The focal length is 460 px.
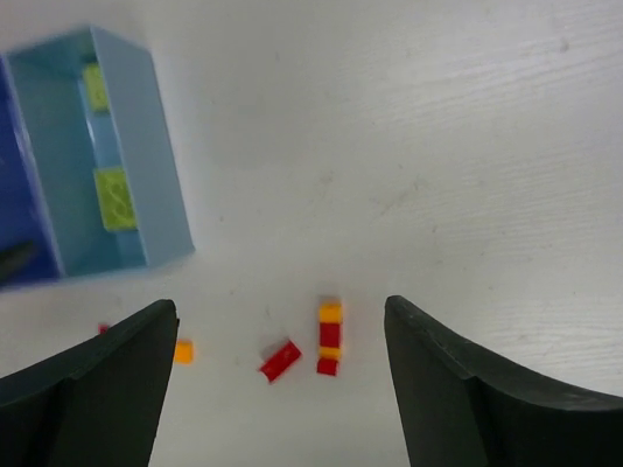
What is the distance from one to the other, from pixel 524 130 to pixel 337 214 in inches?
5.56

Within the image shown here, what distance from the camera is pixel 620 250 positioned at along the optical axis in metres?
0.319

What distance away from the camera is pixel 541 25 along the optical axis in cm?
30.8

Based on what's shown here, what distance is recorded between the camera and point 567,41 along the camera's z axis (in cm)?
30.7

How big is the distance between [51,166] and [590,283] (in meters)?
0.396

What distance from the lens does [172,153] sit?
1.218 ft

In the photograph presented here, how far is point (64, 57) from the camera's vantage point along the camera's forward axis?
0.335 metres

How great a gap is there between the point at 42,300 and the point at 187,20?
0.283 metres

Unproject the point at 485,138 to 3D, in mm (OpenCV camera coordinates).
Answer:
(121, -66, 325)

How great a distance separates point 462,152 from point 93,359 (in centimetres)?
29.3

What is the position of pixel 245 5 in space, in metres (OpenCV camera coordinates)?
(-0.049, -0.169, 0.344)

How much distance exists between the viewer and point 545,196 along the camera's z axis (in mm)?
323

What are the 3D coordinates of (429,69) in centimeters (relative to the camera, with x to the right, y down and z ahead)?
(8.2, -11.4, 32.5)

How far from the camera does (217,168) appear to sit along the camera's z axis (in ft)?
1.202

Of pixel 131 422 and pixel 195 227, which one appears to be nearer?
pixel 131 422

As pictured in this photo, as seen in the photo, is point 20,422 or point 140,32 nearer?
point 20,422

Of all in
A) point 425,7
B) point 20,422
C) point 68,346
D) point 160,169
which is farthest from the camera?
point 68,346

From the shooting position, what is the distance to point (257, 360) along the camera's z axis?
15.13 inches

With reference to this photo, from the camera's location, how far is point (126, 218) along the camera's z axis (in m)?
0.363

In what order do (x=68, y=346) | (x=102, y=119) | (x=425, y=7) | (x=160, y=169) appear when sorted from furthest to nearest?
(x=68, y=346) → (x=102, y=119) → (x=160, y=169) → (x=425, y=7)

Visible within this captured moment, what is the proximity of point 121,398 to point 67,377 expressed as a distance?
0.075ft

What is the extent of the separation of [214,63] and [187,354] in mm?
239

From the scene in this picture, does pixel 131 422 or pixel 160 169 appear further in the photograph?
pixel 160 169
